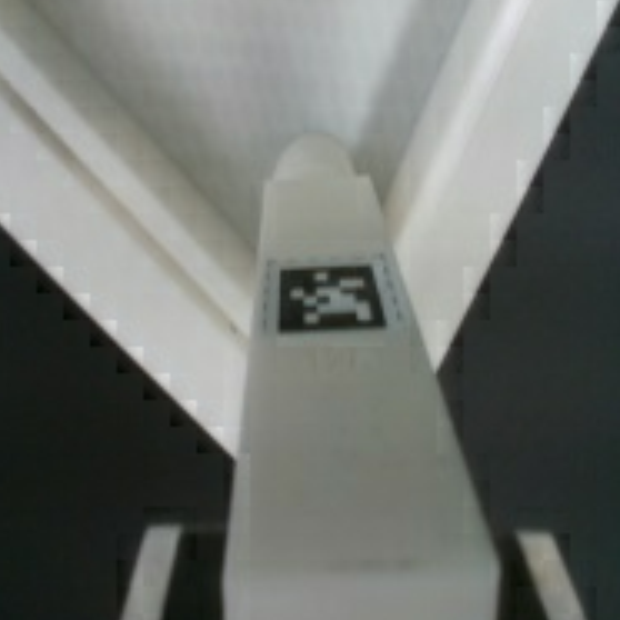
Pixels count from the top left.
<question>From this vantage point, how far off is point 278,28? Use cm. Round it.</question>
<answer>18 cm or so.</answer>
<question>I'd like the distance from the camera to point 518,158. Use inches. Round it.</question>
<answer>Its depth is about 6 in.</answer>
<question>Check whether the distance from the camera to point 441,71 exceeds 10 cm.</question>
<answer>yes</answer>
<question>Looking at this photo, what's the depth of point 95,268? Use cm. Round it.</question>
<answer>The camera is 16 cm from point 95,268.</answer>
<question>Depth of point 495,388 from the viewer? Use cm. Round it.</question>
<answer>21 cm from the camera.</answer>
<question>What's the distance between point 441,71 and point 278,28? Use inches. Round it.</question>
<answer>About 2 in apart.</answer>
